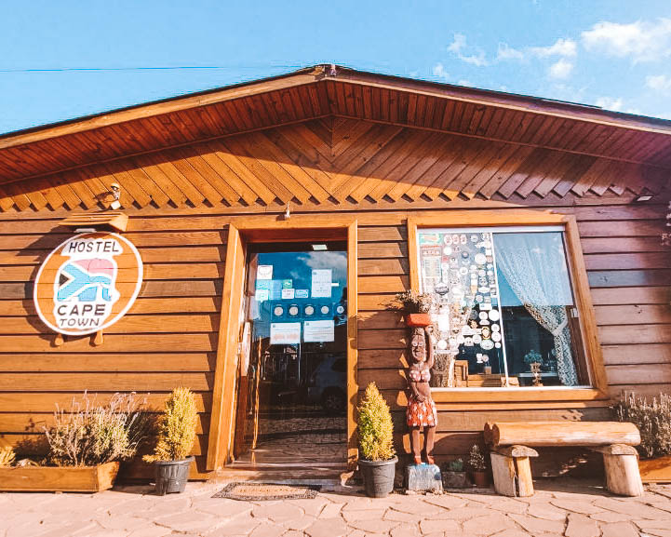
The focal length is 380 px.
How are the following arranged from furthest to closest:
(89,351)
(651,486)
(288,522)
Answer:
(89,351), (651,486), (288,522)

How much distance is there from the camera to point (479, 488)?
387 cm

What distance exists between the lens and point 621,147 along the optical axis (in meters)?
4.89

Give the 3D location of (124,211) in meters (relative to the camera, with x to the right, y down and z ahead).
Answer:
(-2.84, -0.76, 5.15)

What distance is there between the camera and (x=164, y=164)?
534 cm

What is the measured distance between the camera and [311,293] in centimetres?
574

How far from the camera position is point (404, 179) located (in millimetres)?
5090

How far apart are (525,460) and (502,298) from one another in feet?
6.17

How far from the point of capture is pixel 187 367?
14.8 feet

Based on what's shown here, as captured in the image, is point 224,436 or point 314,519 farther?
point 224,436

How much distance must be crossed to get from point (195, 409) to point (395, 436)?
2.24 metres

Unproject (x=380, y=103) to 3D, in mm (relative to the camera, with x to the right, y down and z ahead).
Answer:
(593, -2186, 5078)

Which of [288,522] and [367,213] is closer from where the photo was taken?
[288,522]

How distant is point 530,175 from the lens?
505cm

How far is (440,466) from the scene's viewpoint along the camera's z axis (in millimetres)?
4102

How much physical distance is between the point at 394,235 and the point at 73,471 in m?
4.31

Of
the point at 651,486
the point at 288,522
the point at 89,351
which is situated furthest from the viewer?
the point at 89,351

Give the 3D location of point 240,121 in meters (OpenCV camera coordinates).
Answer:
(-1.30, -2.02, 5.25)

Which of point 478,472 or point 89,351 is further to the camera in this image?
point 89,351

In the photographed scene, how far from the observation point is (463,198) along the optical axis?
5.01 meters

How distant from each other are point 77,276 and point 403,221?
424cm

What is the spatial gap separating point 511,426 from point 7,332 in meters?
5.96

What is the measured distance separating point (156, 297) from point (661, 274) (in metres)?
6.24
